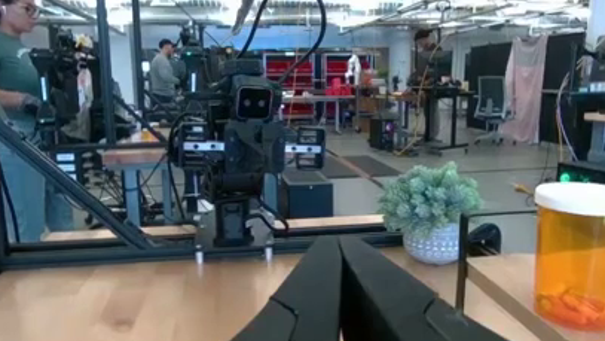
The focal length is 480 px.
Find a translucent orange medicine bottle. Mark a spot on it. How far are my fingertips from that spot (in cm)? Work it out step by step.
Where the fingertips would meet: pixel (347, 257), depth ≈ 10.9 cm
Translucent orange medicine bottle: pixel (587, 210), depth ≈ 22.3 cm
Forward = object depth - fingertip depth = 22.3 - 10.9 = 11.4 cm
Right of the fingertips ≈ 12.4 cm
Down from the fingertips ≈ -0.2 cm
Total distance = √(forward² + right² + down²) = √(11.4² + 12.4² + (-0.2)²) = 16.8 cm
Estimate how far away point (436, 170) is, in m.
0.710
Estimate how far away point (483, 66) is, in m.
5.706
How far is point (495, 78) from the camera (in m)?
5.623
